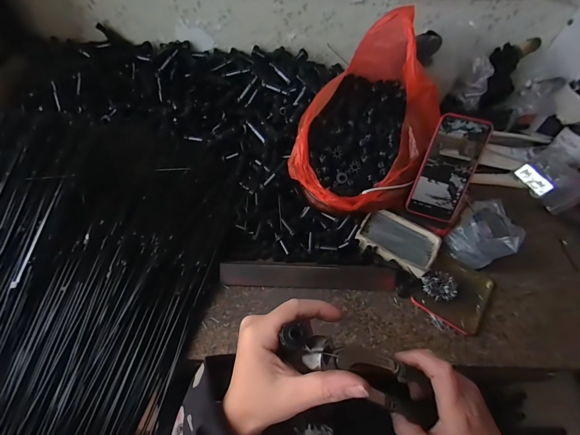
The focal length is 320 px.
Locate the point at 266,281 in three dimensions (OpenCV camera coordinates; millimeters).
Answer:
(-42, 108, 516)

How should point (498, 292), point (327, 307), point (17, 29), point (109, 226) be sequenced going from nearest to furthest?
point (327, 307) → point (109, 226) → point (498, 292) → point (17, 29)

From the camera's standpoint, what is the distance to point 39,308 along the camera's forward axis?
0.396 m

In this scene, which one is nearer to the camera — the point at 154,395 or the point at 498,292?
the point at 154,395

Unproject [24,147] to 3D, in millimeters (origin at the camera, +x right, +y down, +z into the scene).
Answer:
(-428, -112, 485)

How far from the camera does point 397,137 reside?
1.845ft

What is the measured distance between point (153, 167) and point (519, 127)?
881mm

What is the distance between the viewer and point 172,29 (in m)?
0.721

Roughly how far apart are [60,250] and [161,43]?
0.539 m

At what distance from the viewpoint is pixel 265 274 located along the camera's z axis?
51.6 centimetres

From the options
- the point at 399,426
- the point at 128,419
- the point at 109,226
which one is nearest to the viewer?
the point at 399,426

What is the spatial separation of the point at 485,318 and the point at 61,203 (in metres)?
0.687

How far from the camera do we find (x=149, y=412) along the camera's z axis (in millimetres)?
384

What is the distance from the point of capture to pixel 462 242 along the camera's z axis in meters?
0.566

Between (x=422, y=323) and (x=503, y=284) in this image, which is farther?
(x=503, y=284)

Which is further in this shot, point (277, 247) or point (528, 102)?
point (528, 102)

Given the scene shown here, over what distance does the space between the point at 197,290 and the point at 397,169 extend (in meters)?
0.383

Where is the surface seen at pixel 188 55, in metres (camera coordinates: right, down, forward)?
(-0.234, -0.365, 0.726)

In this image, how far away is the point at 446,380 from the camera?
264 millimetres

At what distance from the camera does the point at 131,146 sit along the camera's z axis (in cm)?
59.4

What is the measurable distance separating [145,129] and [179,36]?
0.256 metres

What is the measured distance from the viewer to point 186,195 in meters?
0.547

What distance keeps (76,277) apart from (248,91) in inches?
19.19
